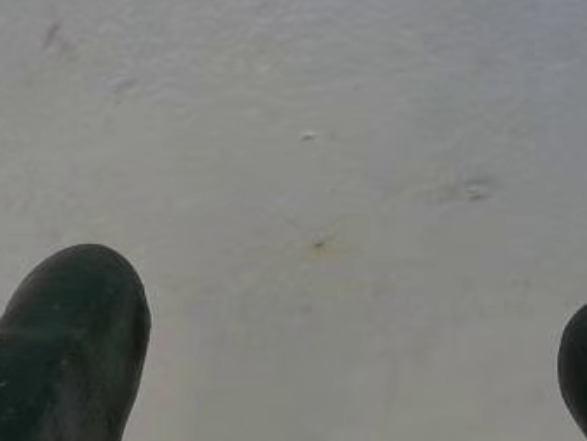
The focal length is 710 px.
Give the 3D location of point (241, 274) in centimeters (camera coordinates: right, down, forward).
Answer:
(-2.5, 2.7, 35.1)

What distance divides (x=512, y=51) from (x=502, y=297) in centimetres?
14.8

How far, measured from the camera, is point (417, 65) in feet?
1.010

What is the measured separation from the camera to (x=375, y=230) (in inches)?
13.93

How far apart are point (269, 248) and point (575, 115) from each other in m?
0.160

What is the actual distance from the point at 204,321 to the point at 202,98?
121 mm

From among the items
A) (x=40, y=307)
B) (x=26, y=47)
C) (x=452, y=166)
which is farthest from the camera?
(x=452, y=166)

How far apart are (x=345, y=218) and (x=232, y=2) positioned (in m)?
0.117

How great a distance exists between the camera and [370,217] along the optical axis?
0.348 m

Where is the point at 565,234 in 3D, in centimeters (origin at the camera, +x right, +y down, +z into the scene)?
(14.8, 0.8, 38.2)

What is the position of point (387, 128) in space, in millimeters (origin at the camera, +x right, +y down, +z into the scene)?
(42, -41, 322)

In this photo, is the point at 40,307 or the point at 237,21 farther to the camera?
the point at 237,21

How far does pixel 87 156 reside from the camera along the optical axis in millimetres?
300

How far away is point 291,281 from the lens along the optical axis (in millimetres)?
360

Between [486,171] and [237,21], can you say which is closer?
[237,21]

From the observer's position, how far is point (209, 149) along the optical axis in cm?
31.0

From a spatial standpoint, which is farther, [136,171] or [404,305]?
[404,305]

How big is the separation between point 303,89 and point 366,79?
27mm

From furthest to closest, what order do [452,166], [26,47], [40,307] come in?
[452,166]
[26,47]
[40,307]

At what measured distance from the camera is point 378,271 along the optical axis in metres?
0.369

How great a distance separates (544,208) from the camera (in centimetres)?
36.8

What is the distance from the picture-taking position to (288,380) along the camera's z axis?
401 mm

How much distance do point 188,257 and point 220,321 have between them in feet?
0.148
